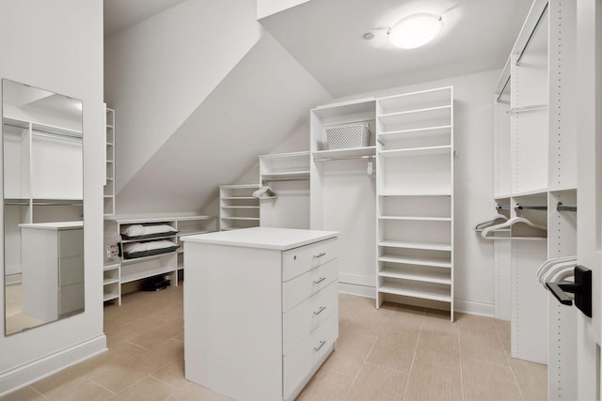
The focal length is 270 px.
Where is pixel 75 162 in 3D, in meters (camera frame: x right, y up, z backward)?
(-1.54, 0.26, -1.84)

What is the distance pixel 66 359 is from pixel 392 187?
3118 millimetres

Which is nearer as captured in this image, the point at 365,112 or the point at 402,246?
the point at 402,246

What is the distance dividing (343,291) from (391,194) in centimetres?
137

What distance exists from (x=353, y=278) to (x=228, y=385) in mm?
2057

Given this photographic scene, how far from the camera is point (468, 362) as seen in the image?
1.88m

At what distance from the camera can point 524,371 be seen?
1769mm

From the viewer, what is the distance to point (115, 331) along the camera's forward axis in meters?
2.29

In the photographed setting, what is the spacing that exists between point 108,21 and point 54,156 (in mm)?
1803

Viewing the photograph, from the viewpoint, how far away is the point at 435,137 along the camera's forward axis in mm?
2854

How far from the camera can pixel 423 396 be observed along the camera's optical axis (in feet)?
5.08

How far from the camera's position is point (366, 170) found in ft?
10.6

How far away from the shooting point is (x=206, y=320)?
1.58 m

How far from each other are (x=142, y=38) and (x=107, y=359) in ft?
9.45

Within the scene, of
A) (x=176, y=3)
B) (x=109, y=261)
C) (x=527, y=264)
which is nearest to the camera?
(x=527, y=264)

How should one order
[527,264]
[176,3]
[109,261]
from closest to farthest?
1. [527,264]
2. [176,3]
3. [109,261]

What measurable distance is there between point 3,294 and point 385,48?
3160mm

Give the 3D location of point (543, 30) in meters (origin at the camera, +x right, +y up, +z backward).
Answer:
(1.51, 1.06, -1.69)

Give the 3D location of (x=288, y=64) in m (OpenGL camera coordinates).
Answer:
(-0.12, 1.33, -2.64)

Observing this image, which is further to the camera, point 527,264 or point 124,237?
point 124,237

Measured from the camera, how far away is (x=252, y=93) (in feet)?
9.12

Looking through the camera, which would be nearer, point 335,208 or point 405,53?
point 405,53

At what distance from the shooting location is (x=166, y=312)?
273cm
